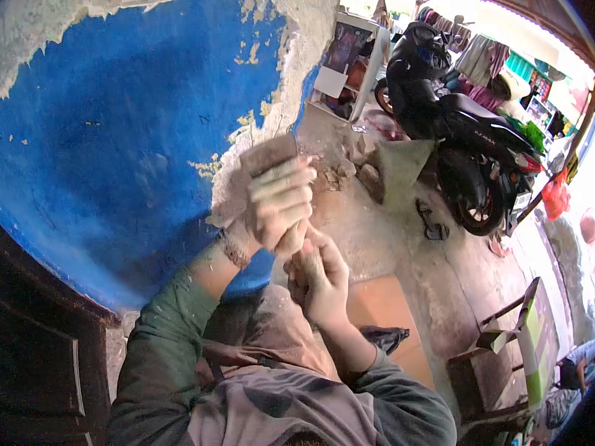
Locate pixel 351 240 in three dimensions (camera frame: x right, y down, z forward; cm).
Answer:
(24.6, 8.1, 103.1)

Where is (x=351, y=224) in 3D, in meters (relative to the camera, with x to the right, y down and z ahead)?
(0.261, 0.008, 1.094)

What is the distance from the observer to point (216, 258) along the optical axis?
275 mm

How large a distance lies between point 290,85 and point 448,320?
4.012 ft

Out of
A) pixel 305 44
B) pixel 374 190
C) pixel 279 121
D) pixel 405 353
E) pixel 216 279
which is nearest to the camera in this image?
pixel 305 44

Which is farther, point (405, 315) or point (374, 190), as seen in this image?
point (374, 190)

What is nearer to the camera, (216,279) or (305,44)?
(305,44)

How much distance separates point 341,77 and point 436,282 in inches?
60.14

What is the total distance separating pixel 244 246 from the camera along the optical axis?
0.28 m

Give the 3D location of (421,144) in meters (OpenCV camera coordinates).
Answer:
(0.817, -0.495, 1.272)

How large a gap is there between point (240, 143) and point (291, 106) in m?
0.07

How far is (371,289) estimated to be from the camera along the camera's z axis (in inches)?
37.04

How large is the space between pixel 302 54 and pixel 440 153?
1520 millimetres

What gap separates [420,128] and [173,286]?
192.8cm

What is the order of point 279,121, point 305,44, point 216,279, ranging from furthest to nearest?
1. point 216,279
2. point 279,121
3. point 305,44

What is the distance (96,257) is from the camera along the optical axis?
341 millimetres

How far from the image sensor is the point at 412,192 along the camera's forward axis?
4.204 feet

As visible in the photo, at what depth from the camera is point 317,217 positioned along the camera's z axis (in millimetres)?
1066

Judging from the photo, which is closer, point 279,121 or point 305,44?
point 305,44

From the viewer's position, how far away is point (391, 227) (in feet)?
3.90

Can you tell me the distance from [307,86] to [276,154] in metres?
0.09

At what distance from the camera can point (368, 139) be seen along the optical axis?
136.7 cm

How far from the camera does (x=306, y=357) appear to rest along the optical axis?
19.31 inches
